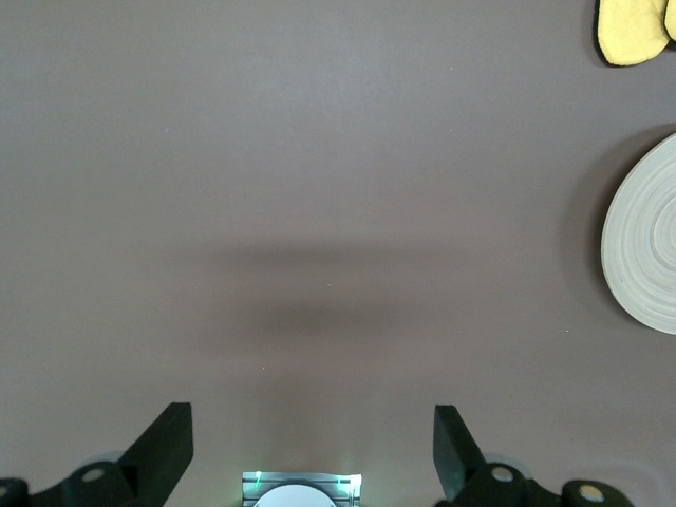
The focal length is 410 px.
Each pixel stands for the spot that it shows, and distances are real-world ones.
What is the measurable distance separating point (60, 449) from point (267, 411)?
337 millimetres

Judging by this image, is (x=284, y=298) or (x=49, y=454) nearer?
(x=284, y=298)

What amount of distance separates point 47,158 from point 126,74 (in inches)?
6.13

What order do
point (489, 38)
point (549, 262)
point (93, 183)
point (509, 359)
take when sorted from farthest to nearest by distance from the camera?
point (509, 359)
point (549, 262)
point (93, 183)
point (489, 38)

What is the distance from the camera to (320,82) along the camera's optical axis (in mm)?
514

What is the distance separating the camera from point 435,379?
626 millimetres

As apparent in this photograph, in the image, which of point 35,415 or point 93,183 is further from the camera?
point 35,415

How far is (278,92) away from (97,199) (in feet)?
0.925

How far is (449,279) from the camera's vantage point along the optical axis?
585 mm

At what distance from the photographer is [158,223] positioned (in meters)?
0.556

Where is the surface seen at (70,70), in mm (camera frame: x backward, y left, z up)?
(-506, 338, 234)

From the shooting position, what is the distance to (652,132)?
1.771ft

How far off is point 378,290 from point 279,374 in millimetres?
198

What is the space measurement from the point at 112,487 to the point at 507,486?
9.6 centimetres

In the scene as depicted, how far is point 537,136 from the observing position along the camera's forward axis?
53.8cm

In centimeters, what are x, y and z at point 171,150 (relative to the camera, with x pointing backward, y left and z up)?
(-53.2, 22.1, 14.0)

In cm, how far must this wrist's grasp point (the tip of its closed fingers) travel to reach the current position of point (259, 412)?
51.5

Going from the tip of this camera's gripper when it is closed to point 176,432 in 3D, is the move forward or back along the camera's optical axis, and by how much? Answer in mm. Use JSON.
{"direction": "back", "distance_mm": 28}

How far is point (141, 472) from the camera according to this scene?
0.374 feet

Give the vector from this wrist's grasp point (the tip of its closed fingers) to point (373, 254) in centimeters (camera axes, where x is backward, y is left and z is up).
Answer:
(-40.7, -5.5, 6.8)

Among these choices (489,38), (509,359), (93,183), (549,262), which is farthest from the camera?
(509,359)

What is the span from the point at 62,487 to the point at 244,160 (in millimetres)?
476

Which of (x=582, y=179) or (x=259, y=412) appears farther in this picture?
(x=259, y=412)

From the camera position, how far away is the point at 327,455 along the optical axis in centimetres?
65.6

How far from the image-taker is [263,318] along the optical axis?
1.945ft

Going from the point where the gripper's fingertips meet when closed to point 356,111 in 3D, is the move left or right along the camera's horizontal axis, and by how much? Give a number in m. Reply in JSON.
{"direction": "right", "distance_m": 0.030}

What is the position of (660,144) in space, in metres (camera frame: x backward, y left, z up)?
(-0.518, -0.408, 0.145)
